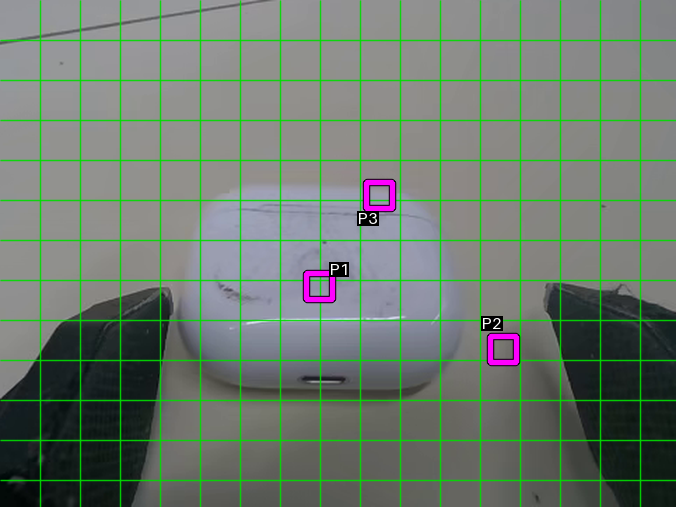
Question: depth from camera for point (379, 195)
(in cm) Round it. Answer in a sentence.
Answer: Relative to the camera, point (379, 195) sits at a depth of 11 cm.

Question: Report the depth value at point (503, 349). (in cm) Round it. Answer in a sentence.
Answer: The range from the camera to point (503, 349) is 11 cm.

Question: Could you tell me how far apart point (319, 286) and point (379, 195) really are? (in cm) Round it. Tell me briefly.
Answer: Straight-line distance, point (319, 286) to point (379, 195): 3 cm.

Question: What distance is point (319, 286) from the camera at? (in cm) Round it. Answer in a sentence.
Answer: From where the picture was taken, point (319, 286) is about 9 cm away.

